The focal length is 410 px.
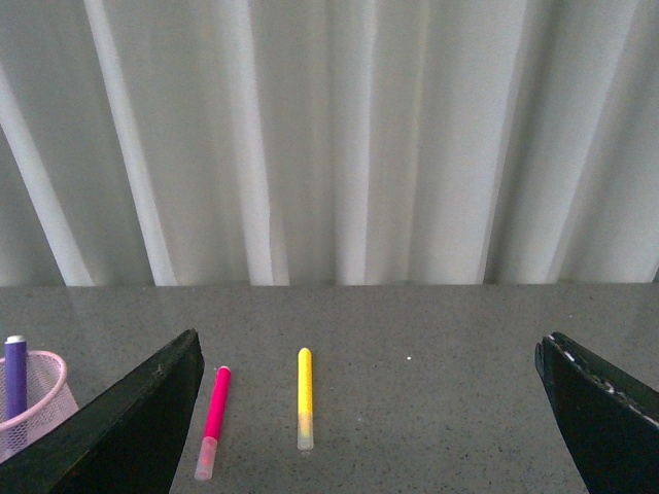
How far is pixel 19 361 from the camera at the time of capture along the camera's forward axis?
0.321 meters

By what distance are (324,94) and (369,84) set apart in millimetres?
73

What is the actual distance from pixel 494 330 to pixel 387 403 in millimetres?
204

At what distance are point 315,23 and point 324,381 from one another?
1.428ft

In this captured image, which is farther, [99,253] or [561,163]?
[99,253]

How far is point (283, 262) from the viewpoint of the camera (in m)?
0.657

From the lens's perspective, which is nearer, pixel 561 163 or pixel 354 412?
pixel 354 412

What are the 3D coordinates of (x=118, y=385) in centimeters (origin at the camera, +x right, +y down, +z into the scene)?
(-4.0, 2.5, 7.7)

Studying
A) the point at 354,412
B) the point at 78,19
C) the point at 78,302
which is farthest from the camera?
the point at 78,302

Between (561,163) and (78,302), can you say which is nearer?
(561,163)

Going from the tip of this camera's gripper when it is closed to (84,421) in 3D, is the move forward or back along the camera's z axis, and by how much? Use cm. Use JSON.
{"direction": "back", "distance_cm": 3.2}

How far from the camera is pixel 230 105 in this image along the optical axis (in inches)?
21.48

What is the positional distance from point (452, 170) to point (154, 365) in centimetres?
56.7

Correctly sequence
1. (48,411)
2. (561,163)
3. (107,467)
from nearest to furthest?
1. (107,467)
2. (48,411)
3. (561,163)

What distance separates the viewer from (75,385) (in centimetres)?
47.7

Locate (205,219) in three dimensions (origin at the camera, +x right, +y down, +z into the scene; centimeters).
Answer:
(-19.6, -5.1, 64.4)

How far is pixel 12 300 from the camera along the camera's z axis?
63.7cm

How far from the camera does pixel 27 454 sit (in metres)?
0.062

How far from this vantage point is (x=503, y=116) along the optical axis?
0.530 m

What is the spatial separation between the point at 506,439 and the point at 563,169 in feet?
1.275

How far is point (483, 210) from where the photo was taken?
0.604 meters

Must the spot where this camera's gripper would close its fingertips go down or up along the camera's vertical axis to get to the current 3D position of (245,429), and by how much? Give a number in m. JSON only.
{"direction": "down", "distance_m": 0.160}

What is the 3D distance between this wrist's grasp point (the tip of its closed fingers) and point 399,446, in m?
0.348

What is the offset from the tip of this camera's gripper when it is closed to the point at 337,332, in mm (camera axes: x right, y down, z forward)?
(2, 87, 454)

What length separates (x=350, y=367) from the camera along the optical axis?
1.626ft

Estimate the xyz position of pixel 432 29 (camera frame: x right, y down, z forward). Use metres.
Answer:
(0.128, -0.277, 0.506)

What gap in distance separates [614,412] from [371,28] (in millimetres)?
491
